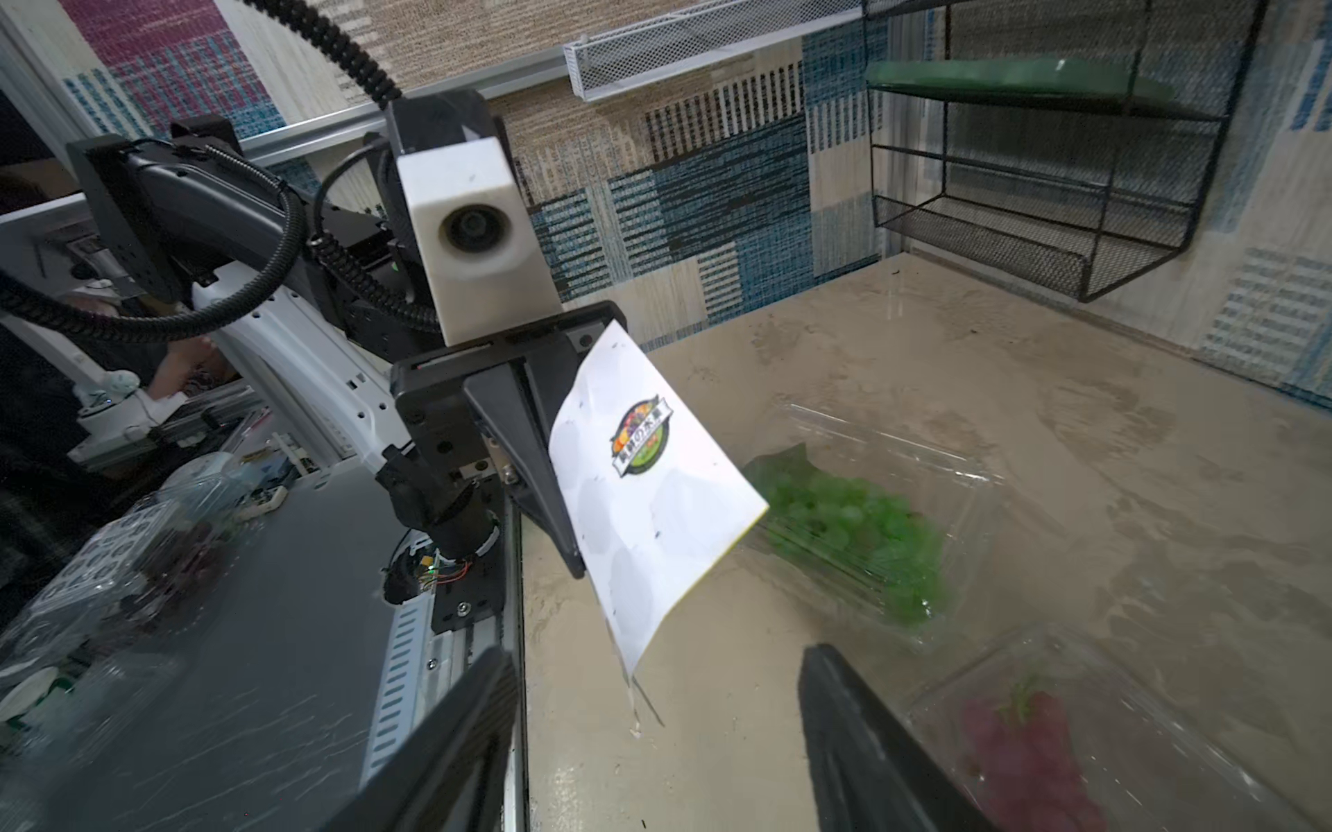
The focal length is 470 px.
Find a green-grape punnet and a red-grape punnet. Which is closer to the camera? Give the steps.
Green-grape punnet: pixel (850, 518), depth ~ 38.0 cm
Red-grape punnet: pixel (1045, 728), depth ~ 26.5 cm
Depths: 26.5 < 38.0
Answer: red-grape punnet
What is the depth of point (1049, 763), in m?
0.25
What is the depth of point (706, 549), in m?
0.10
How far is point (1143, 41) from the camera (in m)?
0.44
